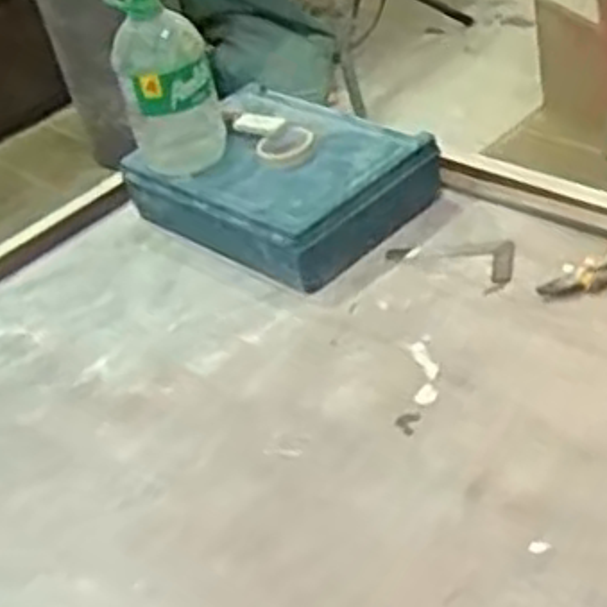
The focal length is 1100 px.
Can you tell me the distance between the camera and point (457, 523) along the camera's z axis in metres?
1.333

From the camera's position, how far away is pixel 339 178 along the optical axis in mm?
1754

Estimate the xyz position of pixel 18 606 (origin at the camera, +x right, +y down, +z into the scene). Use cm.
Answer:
(-33.6, 35.8, 136.0)

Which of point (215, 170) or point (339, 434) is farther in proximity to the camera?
point (215, 170)

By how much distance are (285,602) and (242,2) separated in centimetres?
194.6

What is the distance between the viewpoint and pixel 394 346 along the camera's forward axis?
5.274 ft

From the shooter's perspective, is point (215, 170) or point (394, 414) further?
point (215, 170)

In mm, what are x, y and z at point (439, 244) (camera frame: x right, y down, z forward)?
(228, -99, 1815)

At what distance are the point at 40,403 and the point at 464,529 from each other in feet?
2.226

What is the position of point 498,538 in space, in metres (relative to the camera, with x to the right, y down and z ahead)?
(0.231, 0.275, 1.297)

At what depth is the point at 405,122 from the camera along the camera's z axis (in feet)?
9.516

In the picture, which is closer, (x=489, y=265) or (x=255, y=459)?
(x=255, y=459)

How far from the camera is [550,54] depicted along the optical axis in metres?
2.608

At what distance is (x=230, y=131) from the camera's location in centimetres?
189.8

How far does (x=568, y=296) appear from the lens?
1599 millimetres

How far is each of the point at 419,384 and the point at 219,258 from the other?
1.592 ft

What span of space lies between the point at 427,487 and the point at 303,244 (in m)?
0.451

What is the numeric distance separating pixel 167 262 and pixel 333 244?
355mm

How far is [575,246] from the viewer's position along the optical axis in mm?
1699

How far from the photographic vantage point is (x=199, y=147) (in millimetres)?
1866

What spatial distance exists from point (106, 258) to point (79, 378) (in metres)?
0.327
